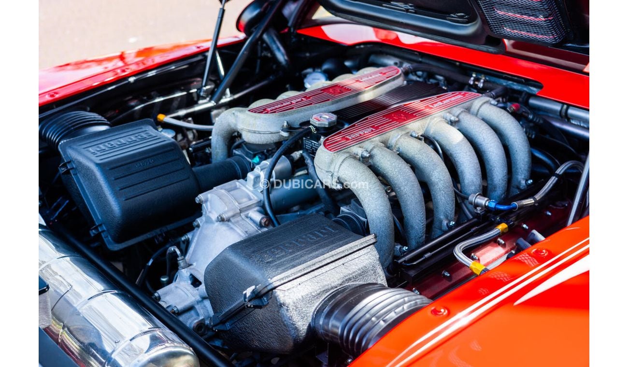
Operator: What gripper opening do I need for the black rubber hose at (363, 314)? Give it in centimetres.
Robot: 10.2 cm
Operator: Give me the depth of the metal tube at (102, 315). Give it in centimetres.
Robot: 154.1 cm
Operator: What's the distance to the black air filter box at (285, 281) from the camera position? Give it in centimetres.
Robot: 151.7 cm
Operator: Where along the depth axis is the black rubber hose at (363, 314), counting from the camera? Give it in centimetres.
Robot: 148.7 cm
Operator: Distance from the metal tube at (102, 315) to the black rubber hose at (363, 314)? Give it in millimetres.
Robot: 437 mm
